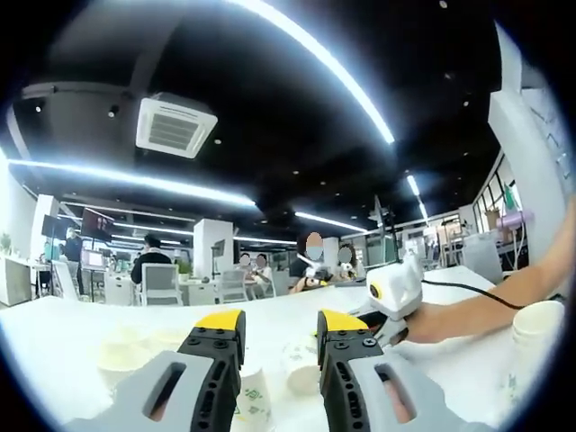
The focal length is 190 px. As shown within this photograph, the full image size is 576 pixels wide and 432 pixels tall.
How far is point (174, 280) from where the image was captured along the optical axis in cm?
200.1

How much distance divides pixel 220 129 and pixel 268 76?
3.325ft

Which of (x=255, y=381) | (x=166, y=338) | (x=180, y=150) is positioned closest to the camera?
(x=255, y=381)

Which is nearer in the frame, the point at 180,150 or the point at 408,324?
the point at 408,324

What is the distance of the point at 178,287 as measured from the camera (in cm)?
201.2

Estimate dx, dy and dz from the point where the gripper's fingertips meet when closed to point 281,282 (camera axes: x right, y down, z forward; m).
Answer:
(-0.041, 0.479, 1.597)

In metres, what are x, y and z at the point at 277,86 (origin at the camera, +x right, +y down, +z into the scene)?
(-0.091, -1.517, 1.699)

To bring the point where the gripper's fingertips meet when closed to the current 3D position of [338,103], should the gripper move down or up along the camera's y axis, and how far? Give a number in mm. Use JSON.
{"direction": "up", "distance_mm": 1524}

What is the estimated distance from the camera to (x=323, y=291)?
1.217 m

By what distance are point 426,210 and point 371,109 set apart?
405.7 centimetres

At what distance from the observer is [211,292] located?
258.8cm

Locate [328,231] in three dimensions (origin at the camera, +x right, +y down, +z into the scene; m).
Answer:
(1.184, 0.188, 5.292)

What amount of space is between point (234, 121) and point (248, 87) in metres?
0.549

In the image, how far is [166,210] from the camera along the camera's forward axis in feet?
14.498

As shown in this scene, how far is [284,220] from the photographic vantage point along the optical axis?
206.99 inches

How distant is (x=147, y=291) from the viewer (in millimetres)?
1763

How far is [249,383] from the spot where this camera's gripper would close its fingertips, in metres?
0.096

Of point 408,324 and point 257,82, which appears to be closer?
point 408,324

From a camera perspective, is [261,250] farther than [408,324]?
Yes

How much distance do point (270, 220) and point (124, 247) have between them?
4.326m

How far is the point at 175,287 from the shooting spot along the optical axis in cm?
198.9

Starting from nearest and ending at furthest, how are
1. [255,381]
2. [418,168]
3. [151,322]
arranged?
[255,381] < [151,322] < [418,168]

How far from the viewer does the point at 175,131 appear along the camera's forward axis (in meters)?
1.915

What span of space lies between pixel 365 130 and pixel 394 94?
2.484 feet

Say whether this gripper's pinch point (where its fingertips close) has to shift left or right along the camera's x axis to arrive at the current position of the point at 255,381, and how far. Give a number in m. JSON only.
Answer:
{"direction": "left", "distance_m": 0.025}

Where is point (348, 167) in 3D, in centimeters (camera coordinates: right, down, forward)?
(113.0, -102.9, 320.3)
